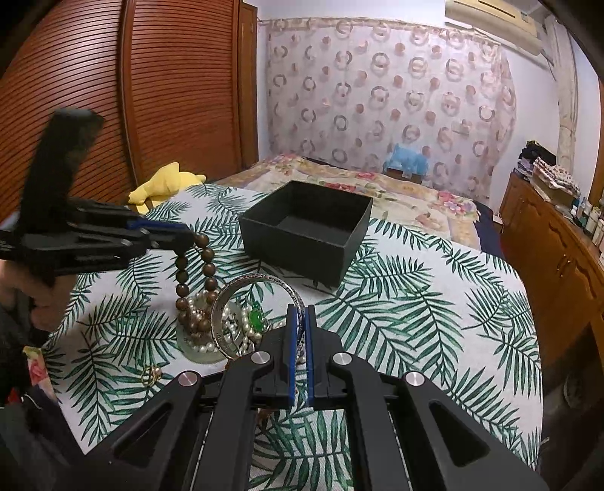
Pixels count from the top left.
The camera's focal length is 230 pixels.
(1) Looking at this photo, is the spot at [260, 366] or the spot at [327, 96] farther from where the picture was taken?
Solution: the spot at [327, 96]
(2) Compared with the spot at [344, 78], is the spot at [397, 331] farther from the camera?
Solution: no
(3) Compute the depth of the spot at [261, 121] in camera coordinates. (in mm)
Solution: 2159 mm
